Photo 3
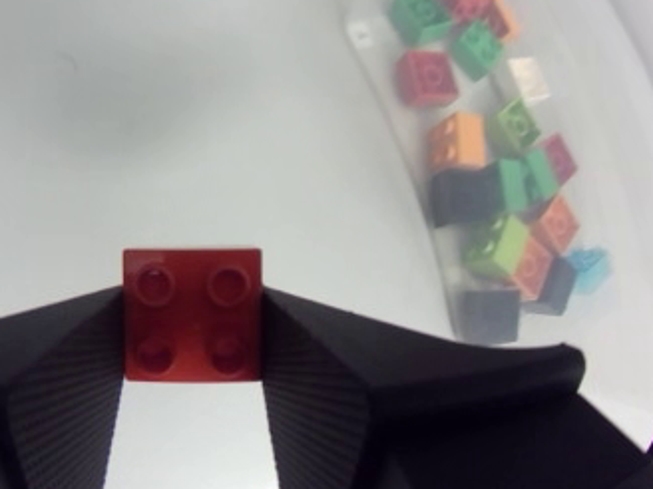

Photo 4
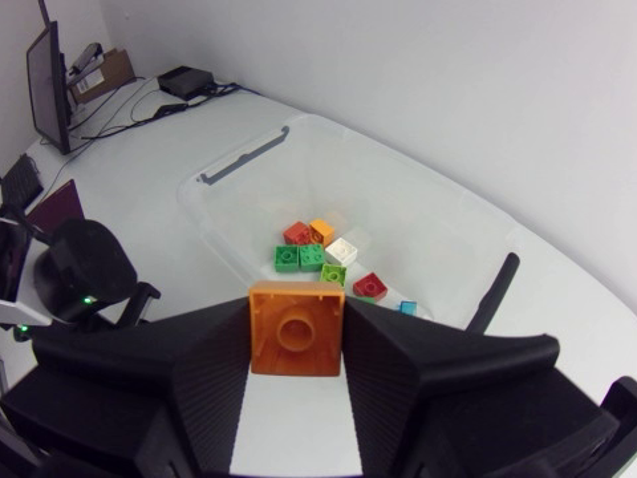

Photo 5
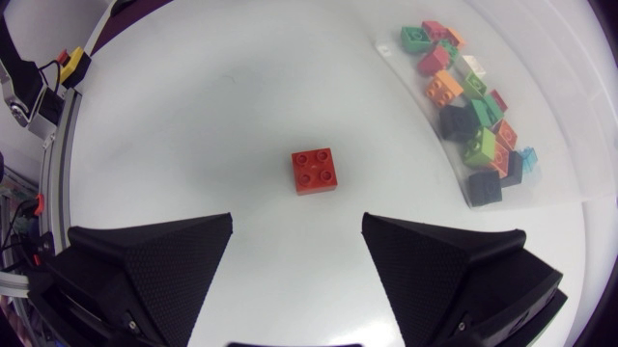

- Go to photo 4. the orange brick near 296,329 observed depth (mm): 92
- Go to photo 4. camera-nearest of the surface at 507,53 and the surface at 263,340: surface at 263,340
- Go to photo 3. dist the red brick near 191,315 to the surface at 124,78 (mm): 197
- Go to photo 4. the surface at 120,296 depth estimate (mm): 166
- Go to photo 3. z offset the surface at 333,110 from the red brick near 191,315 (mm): 175
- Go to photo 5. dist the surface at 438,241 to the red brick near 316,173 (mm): 123
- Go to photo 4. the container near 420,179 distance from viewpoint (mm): 273
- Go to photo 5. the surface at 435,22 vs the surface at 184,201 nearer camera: surface at 435,22
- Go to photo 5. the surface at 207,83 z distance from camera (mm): 229
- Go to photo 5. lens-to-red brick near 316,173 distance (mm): 169
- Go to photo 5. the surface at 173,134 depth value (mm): 209
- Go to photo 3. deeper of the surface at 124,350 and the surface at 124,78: surface at 124,78
